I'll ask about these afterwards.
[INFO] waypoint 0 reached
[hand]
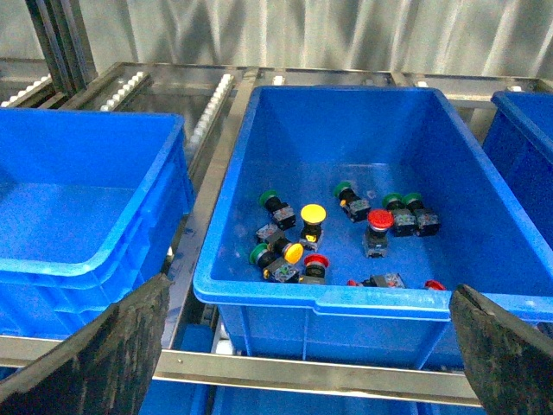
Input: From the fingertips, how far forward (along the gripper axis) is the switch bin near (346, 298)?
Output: 156 millimetres
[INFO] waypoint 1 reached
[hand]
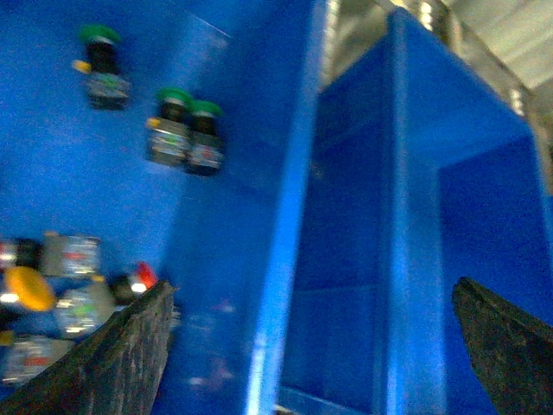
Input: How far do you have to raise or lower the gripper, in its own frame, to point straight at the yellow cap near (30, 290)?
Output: 102 millimetres down
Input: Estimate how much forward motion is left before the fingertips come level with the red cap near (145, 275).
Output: 159 millimetres
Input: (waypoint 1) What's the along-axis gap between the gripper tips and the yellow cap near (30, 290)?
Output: 108 millimetres
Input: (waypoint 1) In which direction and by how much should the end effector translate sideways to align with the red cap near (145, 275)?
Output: 124 millimetres to the left
